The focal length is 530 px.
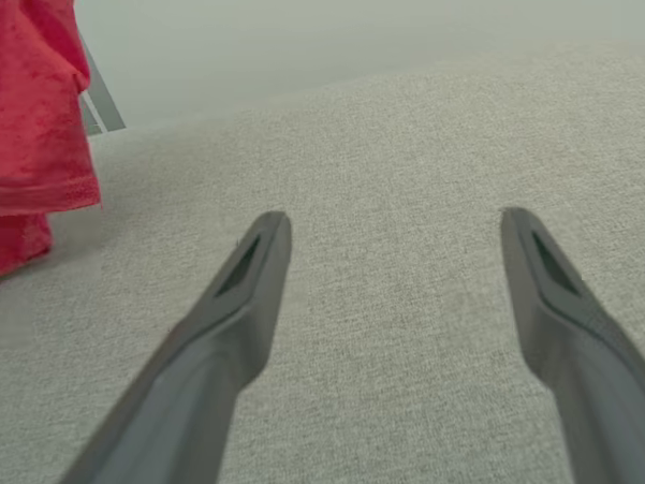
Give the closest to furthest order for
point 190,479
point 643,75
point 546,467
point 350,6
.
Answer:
point 190,479 → point 546,467 → point 643,75 → point 350,6

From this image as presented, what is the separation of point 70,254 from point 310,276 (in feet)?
0.513

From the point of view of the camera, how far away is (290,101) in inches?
18.41

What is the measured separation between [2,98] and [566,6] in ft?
2.471

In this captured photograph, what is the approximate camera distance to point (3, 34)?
26.6 cm

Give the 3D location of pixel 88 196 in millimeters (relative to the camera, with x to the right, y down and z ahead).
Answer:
(-131, -26, 307)

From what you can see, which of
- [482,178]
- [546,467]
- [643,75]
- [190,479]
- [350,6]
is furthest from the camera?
[350,6]

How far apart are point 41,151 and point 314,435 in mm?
204

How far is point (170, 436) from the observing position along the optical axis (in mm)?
69

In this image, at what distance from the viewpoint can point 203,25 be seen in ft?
2.390

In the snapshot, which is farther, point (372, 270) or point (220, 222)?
point (220, 222)

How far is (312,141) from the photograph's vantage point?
0.381 m

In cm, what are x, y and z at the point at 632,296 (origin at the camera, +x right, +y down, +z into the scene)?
(13.6, 2.5, 22.3)

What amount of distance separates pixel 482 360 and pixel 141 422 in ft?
0.573

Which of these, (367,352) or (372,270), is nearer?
(367,352)

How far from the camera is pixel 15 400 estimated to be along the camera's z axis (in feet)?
0.839

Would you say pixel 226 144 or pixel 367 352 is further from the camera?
pixel 226 144

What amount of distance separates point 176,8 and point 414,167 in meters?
0.540

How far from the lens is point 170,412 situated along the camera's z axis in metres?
0.071

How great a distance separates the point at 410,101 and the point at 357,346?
23.9 cm

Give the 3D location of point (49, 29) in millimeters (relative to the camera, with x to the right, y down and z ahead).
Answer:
(-140, -109, 272)

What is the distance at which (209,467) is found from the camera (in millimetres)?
75

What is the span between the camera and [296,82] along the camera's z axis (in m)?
0.783
